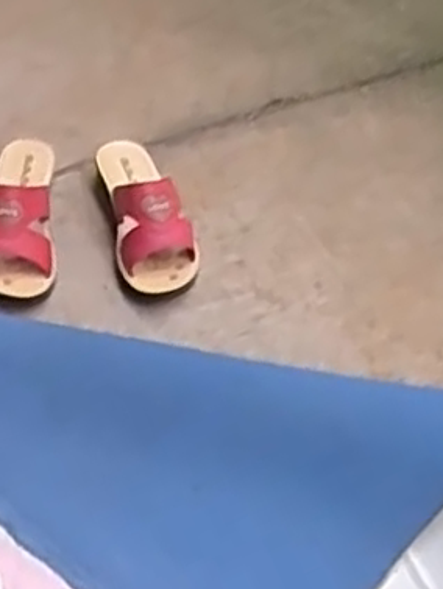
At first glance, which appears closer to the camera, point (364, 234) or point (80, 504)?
point (80, 504)

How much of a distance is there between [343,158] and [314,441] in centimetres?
47.0

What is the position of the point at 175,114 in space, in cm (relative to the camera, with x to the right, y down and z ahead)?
(-5.8, -22.4, 122.6)

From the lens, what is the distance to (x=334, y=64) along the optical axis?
1.325 meters

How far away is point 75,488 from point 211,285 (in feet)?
0.935

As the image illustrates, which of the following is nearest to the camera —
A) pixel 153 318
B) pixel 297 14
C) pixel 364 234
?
pixel 153 318

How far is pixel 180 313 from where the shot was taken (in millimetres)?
1018

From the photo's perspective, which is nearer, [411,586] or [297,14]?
[411,586]

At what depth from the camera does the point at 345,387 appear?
89.2 centimetres

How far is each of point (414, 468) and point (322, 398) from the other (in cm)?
9.6

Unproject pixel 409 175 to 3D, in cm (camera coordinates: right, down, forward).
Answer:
(22.4, -14.4, 121.9)

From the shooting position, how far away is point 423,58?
1382mm

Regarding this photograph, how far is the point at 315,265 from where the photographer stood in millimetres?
1102

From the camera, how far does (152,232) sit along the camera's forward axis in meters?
1.022

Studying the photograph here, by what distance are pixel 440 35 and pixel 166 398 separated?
2.598ft

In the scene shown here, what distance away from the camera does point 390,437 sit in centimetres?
86.8

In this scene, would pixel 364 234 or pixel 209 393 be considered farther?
pixel 364 234

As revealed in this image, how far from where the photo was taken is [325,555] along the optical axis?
83.1 centimetres

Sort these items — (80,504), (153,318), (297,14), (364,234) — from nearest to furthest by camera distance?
1. (80,504)
2. (153,318)
3. (364,234)
4. (297,14)

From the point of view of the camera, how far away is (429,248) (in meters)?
1.146

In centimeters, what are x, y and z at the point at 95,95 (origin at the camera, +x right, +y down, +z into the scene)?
(-15.8, -24.9, 122.5)

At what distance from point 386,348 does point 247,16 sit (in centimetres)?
55.2

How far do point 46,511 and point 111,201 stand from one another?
0.377 meters
